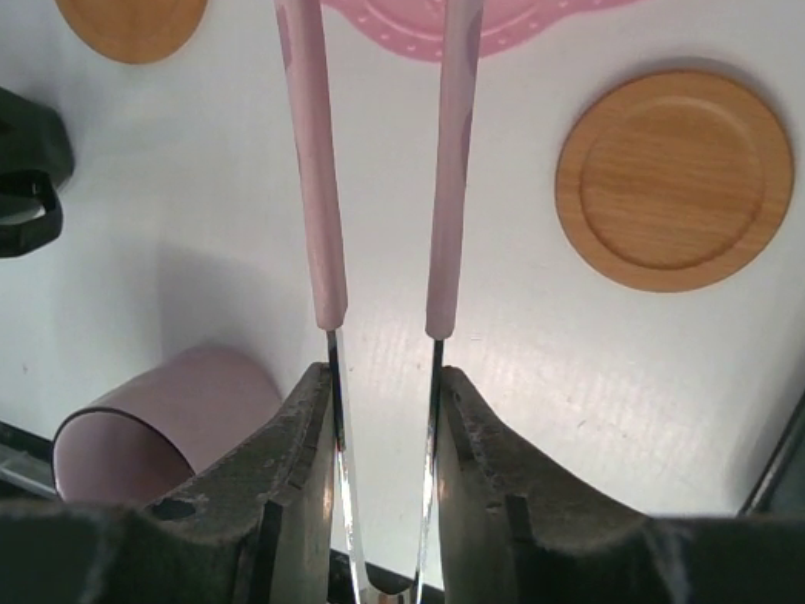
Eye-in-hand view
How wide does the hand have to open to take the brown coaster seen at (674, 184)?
89 mm
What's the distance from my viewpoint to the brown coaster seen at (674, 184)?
266 mm
